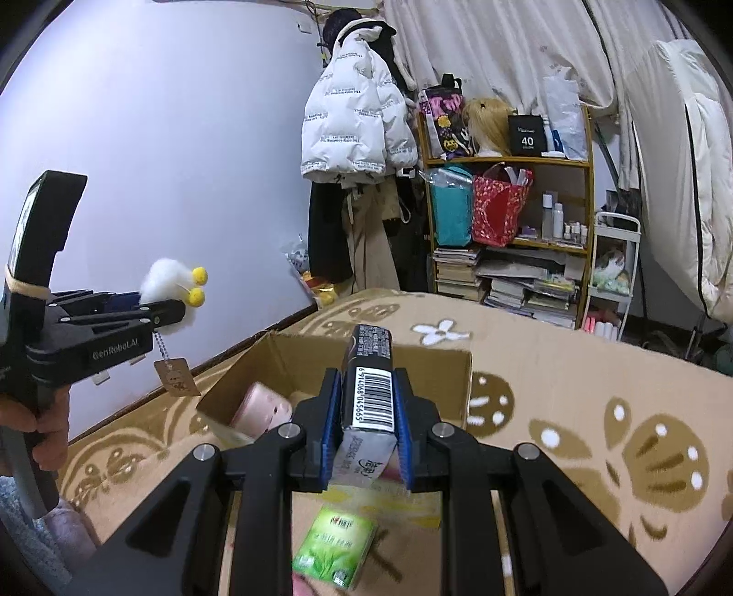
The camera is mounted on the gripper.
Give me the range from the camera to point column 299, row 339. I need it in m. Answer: 0.331 meters.
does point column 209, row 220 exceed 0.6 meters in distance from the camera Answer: Yes.
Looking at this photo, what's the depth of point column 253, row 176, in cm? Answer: 112.6 centimeters.
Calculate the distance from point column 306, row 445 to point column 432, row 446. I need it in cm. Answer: 3.6 centimeters.
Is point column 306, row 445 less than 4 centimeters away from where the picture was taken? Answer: No.
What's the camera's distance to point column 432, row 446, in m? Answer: 0.073 meters.
